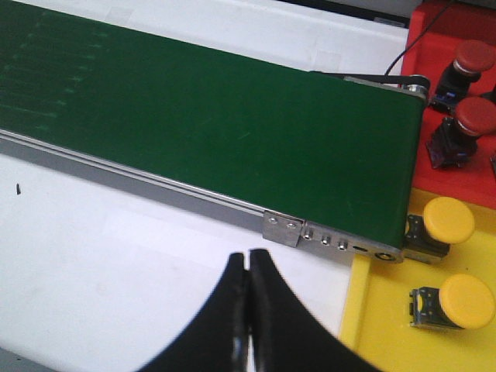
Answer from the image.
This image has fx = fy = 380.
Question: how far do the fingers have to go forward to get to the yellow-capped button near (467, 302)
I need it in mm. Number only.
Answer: 124

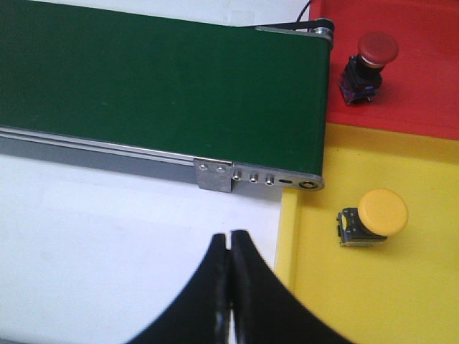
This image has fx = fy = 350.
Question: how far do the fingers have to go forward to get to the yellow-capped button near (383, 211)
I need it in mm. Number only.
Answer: 148

